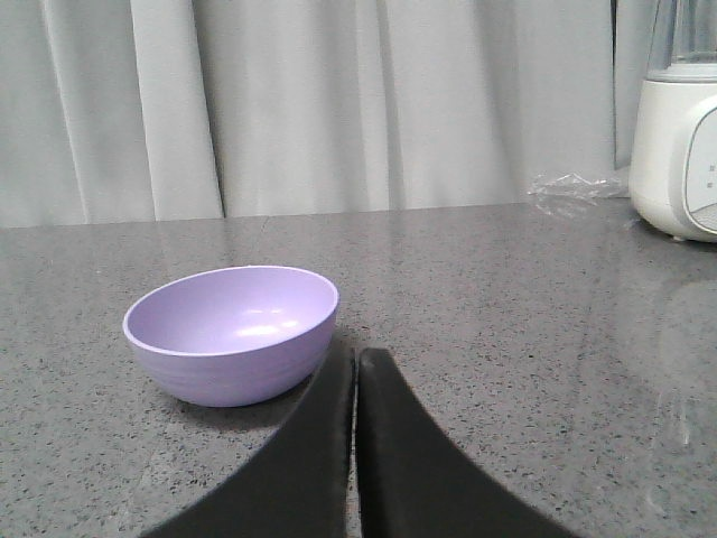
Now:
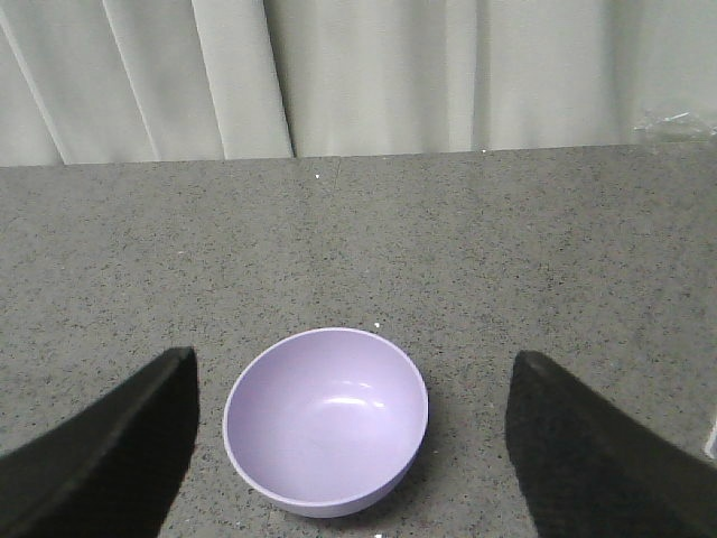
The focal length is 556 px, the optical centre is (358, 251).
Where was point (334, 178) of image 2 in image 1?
[261, 228]
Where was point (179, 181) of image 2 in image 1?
[107, 234]
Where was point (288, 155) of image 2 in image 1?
[219, 215]
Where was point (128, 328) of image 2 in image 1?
[32, 319]
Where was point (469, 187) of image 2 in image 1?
[387, 229]
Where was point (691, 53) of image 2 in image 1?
[562, 126]
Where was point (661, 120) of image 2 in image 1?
[548, 184]
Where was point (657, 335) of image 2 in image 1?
[558, 296]
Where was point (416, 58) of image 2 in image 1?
[335, 127]
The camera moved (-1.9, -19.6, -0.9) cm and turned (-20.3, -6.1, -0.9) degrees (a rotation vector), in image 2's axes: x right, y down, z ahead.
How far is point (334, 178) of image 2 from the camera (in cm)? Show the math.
In image 1: (261, 228)
Lens distortion: small
Corrected for the turn = (261, 228) rotated by (20.3, 6.1, 0.9) degrees = (318, 19)
Shift in y = 19 − 178 = -159 px
Pixels from centre = 19 − 251 = -232 px
Depth = (focal length × move down − pixels from centre × move ahead) ÷ shift = (556 × (-19.6) − (-232) × (-0.9)) ÷ (-159) = (-10897.6 − 208.8) ÷ (-159) = -11106.4 ÷ (-159) = 69.9 cm
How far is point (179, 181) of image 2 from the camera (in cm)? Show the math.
In image 1: (107, 234)
Lens distortion: small
Corrected for the turn = (107, 234) rotated by (20.3, 6.1, 0.9) degrees = (161, 27)
Shift in y = 27 − 181 = -154 px
Pixels from centre = 27 − 251 = -224 px
Depth = (focal length × move down − pixels from centre × move ahead) ÷ shift = (556 × (-19.6) − (-224) × (-0.9)) ÷ (-154) = (-10897.6 − 201.6) ÷ (-154) = -11099.2 ÷ (-154) = 72.1 cm
